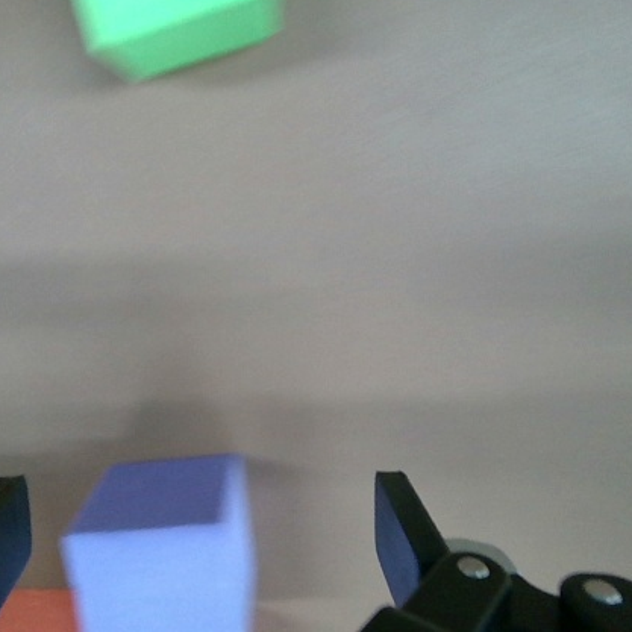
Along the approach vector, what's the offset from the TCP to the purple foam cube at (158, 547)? 3.8 centimetres
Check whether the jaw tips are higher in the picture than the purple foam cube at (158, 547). yes
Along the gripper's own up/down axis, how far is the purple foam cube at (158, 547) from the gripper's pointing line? down by 4.3 centimetres
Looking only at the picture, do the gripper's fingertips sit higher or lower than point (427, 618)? higher
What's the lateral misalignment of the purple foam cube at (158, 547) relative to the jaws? left by 1.8 centimetres
